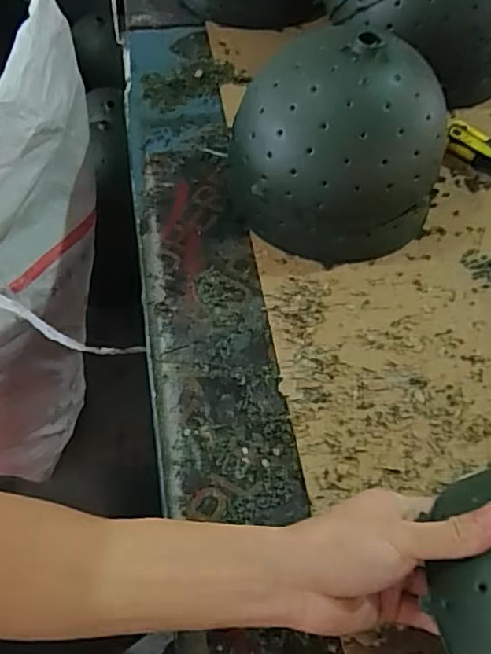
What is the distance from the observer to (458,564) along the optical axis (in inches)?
13.60

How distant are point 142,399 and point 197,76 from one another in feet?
2.460

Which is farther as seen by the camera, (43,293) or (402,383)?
(43,293)

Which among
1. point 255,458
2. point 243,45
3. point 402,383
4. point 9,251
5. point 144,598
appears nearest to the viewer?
point 144,598

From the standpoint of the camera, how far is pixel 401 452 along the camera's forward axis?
0.503 m

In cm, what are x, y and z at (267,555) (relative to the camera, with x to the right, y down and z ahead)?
(1.0, 13.3, 33.8)

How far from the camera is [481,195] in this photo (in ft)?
2.250

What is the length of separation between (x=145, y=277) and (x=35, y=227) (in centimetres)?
23.6

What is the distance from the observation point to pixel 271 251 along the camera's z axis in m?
0.614

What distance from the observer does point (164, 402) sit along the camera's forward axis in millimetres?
504

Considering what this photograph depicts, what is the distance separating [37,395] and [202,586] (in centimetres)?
64.5

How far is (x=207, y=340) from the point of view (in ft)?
1.798

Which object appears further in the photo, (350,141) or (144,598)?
(350,141)

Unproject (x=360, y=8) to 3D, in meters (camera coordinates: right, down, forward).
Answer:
(0.126, -0.368, 0.702)

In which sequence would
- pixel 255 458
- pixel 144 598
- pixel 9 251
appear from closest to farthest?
pixel 144 598 < pixel 255 458 < pixel 9 251

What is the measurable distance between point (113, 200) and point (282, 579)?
950mm

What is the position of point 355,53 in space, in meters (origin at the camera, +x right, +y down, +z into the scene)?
(0.090, -0.238, 0.529)

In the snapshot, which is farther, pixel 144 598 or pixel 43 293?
pixel 43 293

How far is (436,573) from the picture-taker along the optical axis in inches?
13.84

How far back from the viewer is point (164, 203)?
2.112ft

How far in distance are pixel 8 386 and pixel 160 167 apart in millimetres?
399

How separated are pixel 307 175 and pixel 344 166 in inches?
1.31

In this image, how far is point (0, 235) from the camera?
0.656 m
